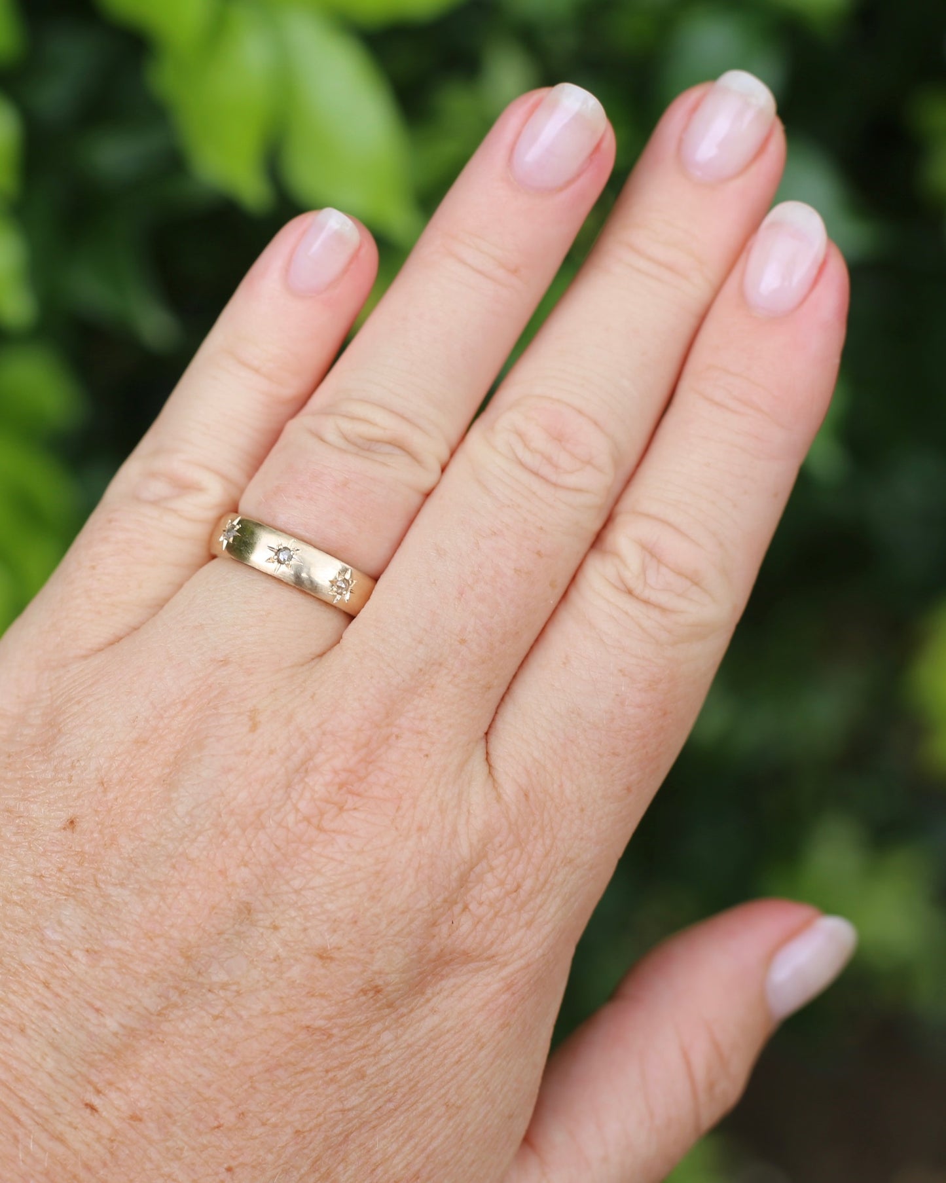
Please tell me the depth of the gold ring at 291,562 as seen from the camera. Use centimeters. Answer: 19.2 centimeters
